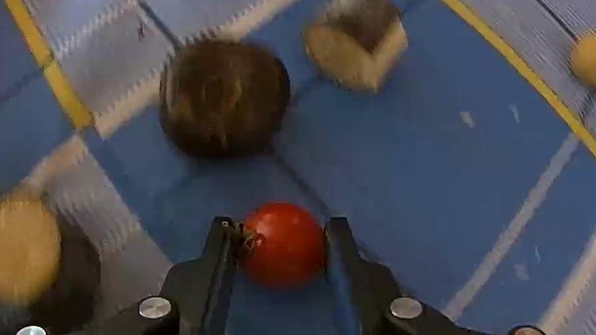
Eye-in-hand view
Question: Does the dark round fruit seen at (x=225, y=93) come in narrower than 23 mm?
Answer: no

Question: From the dark round fruit seen at (x=225, y=93), is the red tomato seen at (x=281, y=236) down or up in the frame?
Answer: down

